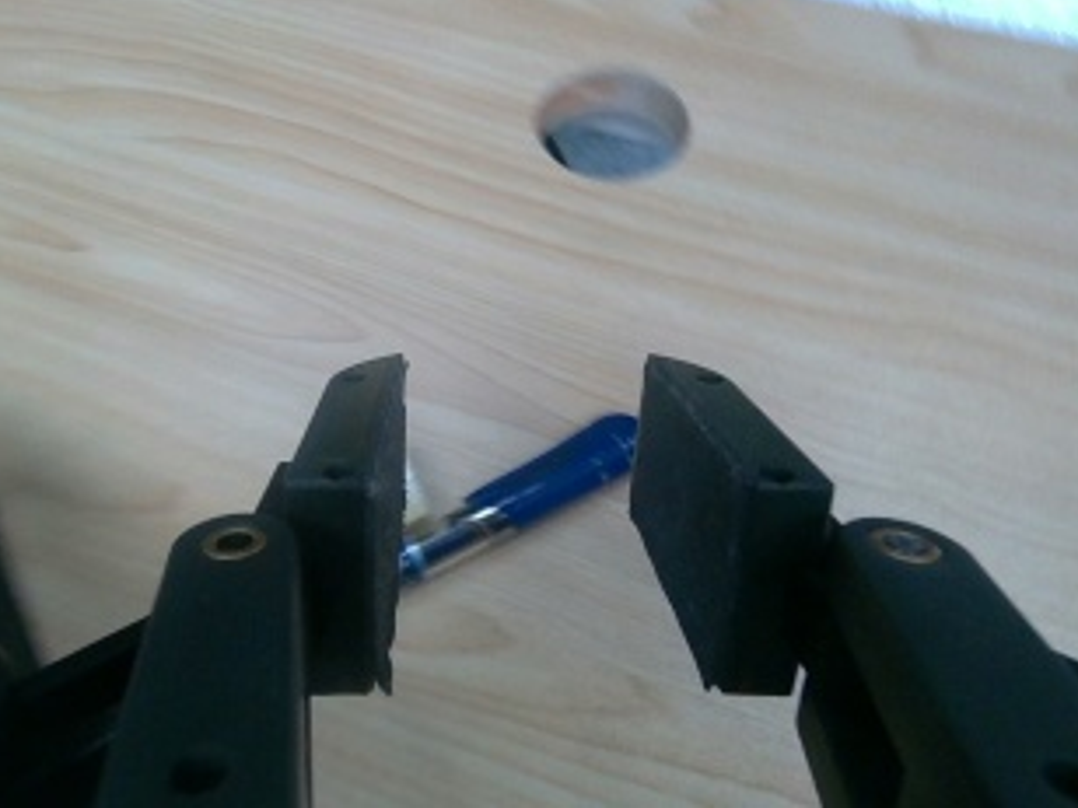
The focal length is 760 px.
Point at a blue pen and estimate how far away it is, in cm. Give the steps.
Position in the image: (544, 480)
Edges: (504, 473), (530, 522)
Size in the image = sqrt((530 - 504)^2 + (522 - 473)^2) = 55 px
Actual size: about 1.4 cm
Depth = focal length * actual size / size in the image = 760 * 1.4 / 55 = 19.3 cm
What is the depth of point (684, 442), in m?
0.090
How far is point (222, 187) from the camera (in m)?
0.248
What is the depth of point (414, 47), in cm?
27.3
